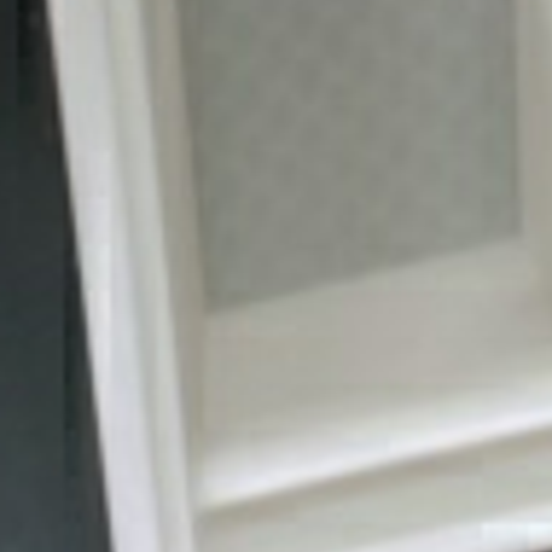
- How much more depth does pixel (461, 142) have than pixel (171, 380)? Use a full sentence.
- Pixel (461, 142) is farther from the camera than pixel (171, 380) by 0.054 metres.
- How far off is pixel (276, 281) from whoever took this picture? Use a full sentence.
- The camera sees pixel (276, 281) at a depth of 0.179 metres.
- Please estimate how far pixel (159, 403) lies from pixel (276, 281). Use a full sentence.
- The straight-line distance between pixel (159, 403) and pixel (276, 281) is 0.061 metres.
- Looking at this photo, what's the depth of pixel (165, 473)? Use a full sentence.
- Pixel (165, 473) sits 0.123 metres from the camera.
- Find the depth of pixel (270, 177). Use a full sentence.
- Pixel (270, 177) lies at roughly 0.175 metres from the camera.
